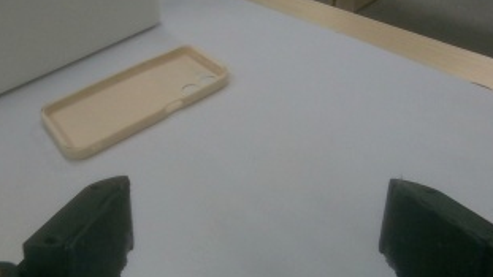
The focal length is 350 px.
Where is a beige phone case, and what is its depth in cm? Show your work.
Position in the image: (116, 106)
Edge pixels: (52, 138), (216, 62)
Size in the image = sqrt((216 - 52)**2 + (138 - 62)**2) = 181 px
True size ~ 17.1 cm
Depth = focal length * true size / size in the image = 350 * 17.1 / 181 = 33.1 cm
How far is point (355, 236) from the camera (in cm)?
22.3
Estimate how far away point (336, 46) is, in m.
0.38
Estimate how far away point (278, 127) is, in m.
0.29
